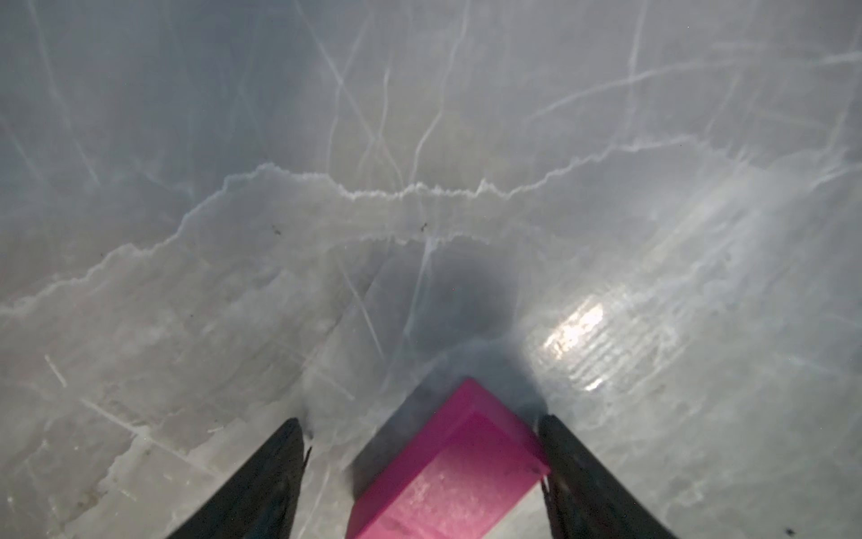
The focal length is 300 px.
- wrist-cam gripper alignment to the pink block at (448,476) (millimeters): right: 7, down: 3
